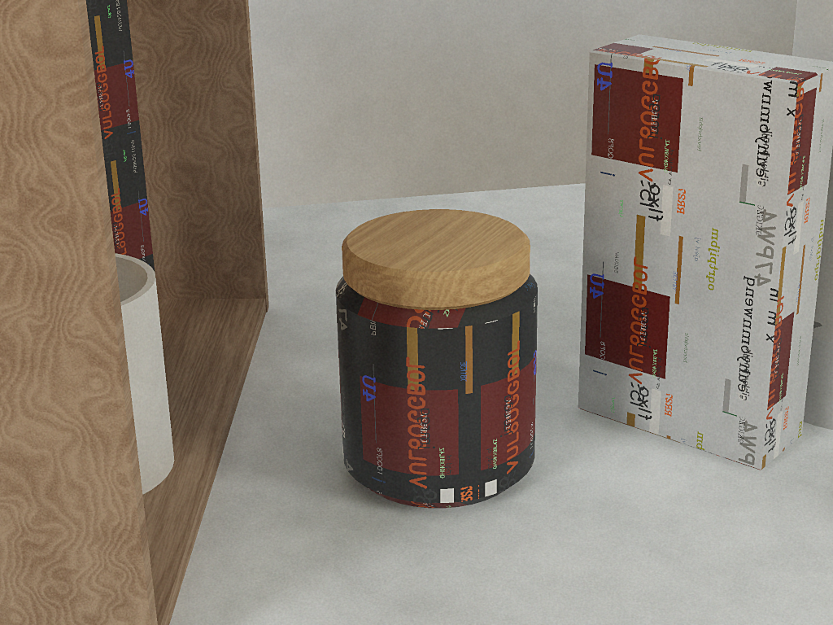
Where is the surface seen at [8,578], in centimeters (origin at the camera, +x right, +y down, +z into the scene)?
(-12.8, 8.3, 42.8)

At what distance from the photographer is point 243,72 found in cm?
65.7

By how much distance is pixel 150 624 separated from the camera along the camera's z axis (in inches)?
17.10

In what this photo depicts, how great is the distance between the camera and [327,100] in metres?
1.067

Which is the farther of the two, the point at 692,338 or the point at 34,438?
the point at 692,338

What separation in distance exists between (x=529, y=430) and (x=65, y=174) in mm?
230

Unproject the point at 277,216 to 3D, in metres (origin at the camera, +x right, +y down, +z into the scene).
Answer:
(-0.086, -0.059, 0.843)

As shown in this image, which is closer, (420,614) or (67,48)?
(67,48)

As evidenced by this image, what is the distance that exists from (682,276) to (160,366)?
20.9cm

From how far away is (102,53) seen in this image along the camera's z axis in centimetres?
55.0

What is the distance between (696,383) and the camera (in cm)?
55.7

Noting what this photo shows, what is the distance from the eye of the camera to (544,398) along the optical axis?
61.3cm

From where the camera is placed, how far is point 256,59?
1.044 meters

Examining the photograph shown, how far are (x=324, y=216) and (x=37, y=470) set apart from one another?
0.446 m

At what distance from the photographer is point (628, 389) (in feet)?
1.905

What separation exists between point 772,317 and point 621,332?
7.1 centimetres

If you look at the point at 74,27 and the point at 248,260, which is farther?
the point at 248,260
